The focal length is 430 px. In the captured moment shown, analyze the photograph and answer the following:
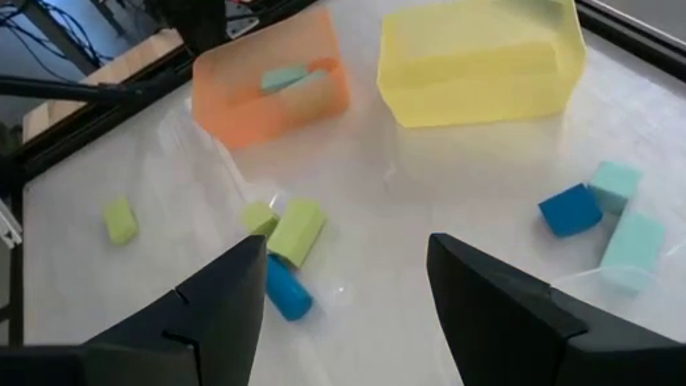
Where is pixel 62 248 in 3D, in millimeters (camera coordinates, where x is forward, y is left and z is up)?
(532, 364, -73)

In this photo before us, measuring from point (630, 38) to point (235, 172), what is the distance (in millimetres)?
443

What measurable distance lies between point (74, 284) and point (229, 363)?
1.729 feet

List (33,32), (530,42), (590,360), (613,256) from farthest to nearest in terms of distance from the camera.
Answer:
(33,32) > (530,42) > (613,256) > (590,360)

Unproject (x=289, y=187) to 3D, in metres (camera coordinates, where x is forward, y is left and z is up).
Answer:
(0.479, 0.061, 0.007)

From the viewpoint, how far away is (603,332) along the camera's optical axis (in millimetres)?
64

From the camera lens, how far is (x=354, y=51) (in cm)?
56.8

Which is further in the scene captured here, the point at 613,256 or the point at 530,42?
the point at 530,42

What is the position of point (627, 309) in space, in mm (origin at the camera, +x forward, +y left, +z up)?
(330, -211, -86)

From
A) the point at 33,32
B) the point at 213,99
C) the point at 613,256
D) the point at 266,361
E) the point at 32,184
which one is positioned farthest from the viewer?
the point at 33,32

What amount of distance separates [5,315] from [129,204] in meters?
0.20

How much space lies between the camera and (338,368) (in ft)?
1.19

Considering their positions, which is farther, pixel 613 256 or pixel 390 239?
pixel 390 239

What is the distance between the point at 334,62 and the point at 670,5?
1.69 meters

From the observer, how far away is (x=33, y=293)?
50.5 cm

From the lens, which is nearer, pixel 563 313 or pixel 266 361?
pixel 563 313

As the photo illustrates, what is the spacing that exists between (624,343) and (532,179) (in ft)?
1.22

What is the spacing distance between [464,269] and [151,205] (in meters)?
0.51

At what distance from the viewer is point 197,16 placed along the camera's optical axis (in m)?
0.56

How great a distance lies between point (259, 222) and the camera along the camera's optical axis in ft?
1.40

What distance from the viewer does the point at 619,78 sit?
43.4 cm

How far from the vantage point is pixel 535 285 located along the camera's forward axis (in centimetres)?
8.1

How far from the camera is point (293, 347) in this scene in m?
0.38
